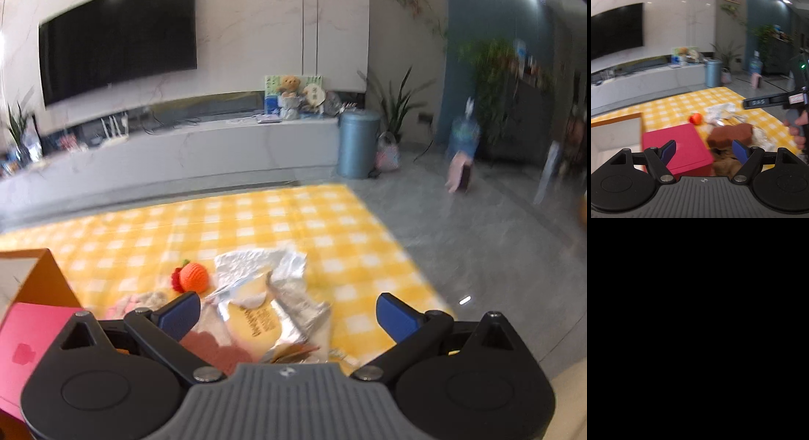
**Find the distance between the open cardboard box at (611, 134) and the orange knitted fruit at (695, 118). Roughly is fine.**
29cm

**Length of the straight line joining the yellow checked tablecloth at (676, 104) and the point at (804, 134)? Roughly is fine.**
52cm

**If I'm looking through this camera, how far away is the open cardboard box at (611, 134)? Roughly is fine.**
31cm

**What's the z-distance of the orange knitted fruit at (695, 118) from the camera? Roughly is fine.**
44cm

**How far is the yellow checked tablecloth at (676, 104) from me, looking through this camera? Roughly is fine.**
59cm

